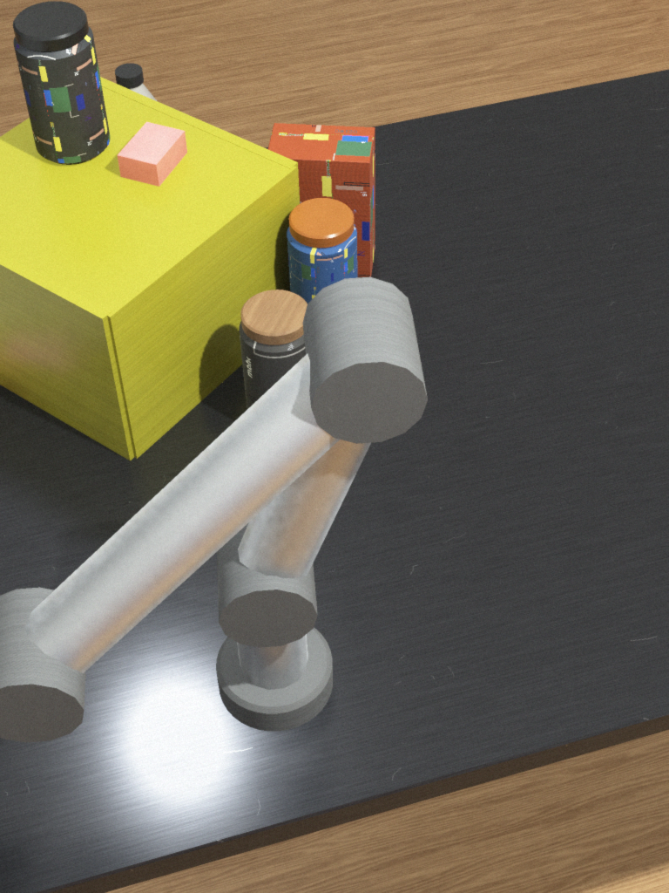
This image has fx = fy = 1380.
I'd like the distance from the camera to the block at pixel (152,153).

~1.32 metres

How far apart, point to point, are the jar at pixel (61,82) and the block at pixel (152,153)?

~0.11 metres

Find the distance between the point at (260,300) and the point at (130,102).

~0.30 metres

What distance separates the point at (211,385) from the camera?

~1.40 metres

What's the distance from my viewpoint to the jar at pixel (61,82)?

~1.28 metres

